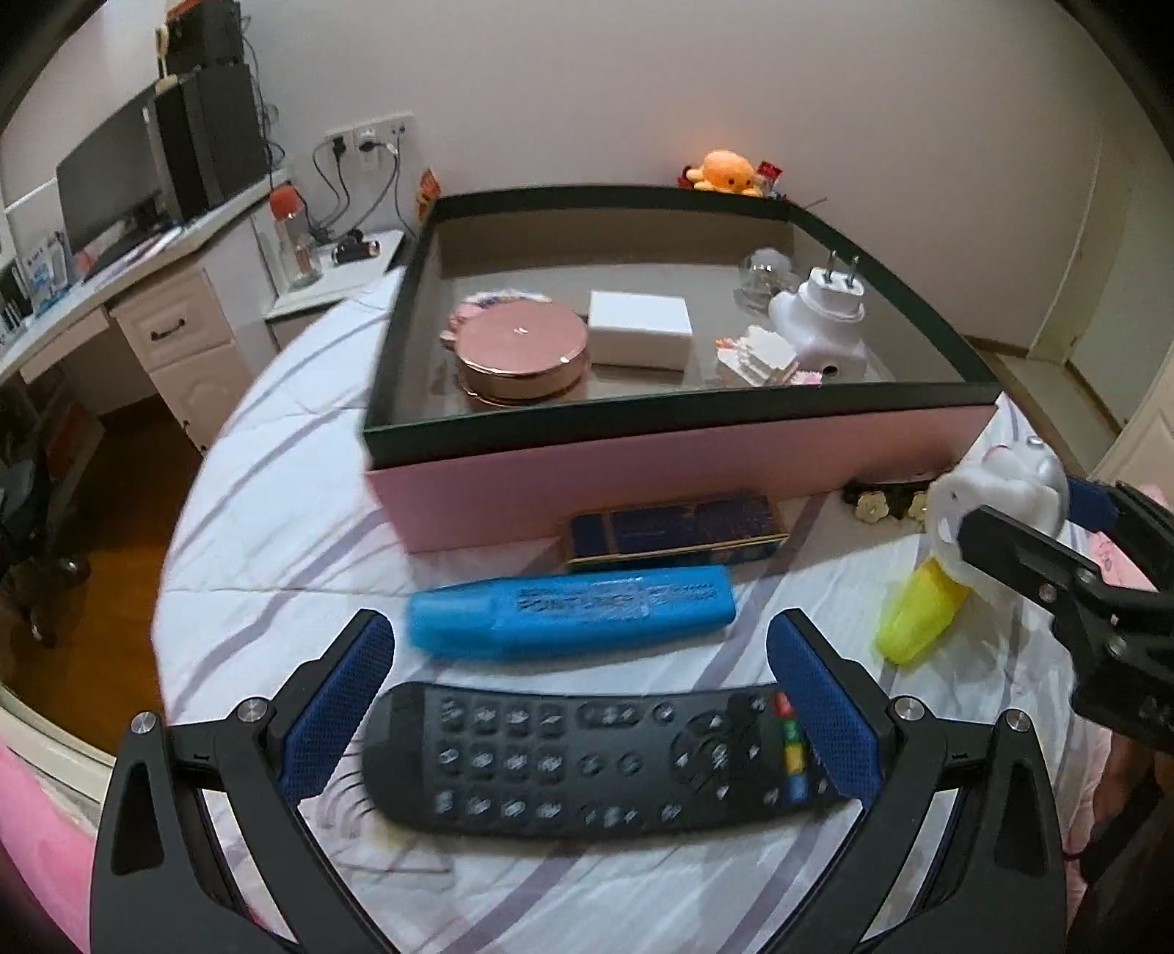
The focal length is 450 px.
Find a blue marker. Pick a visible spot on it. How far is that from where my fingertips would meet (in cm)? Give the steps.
Where the fingertips would meet: at (574, 600), depth ≈ 13.1 cm
Blue marker: at (511, 617), depth ≈ 12.2 cm
Ahead = object depth - fingertip depth = 12.2 - 13.1 = -0.9 cm
Right of the fingertips ≈ -1.7 cm
Down from the fingertips ≈ 0.3 cm
Straight-line distance = √(ahead² + right² + down²) = √((-0.9)² + (-1.7)² + 0.3²) = 1.9 cm
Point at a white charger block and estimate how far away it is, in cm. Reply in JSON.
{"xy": [629, 329], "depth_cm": 19.4}
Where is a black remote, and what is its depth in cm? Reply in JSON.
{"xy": [454, 759], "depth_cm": 9.7}
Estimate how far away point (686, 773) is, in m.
0.10
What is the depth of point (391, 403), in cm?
14.2
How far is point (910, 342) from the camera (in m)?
0.20
